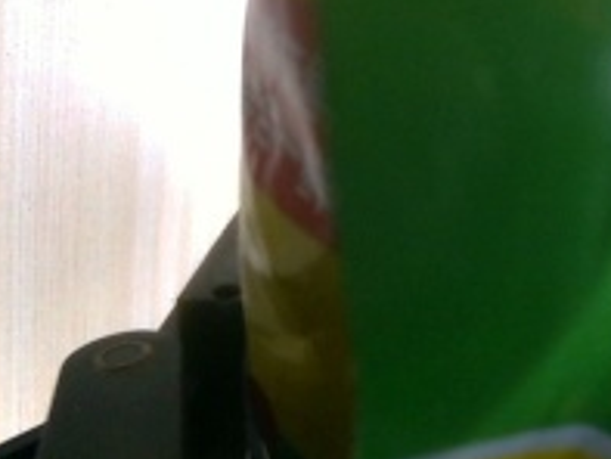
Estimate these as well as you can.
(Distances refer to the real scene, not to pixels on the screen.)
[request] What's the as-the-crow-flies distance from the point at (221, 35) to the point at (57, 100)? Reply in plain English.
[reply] The direct distance between the point at (221, 35) and the point at (57, 100) works out to 94 mm.
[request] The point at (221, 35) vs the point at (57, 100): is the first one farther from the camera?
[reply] Yes
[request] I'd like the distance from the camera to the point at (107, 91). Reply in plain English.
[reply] From where the picture was taken, the point at (107, 91) is about 226 mm away.
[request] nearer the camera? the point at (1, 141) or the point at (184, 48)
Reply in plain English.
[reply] Comparing how far the point at (1, 141) and the point at (184, 48) are from the camera, the nearer is the point at (1, 141).
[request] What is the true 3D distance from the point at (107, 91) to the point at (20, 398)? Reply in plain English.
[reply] The segment joining the point at (107, 91) and the point at (20, 398) has a length of 96 mm.
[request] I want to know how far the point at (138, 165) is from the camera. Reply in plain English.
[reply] The point at (138, 165) sits 248 mm from the camera.
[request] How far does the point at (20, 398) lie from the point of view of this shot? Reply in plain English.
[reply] The image puts the point at (20, 398) at a depth of 218 mm.
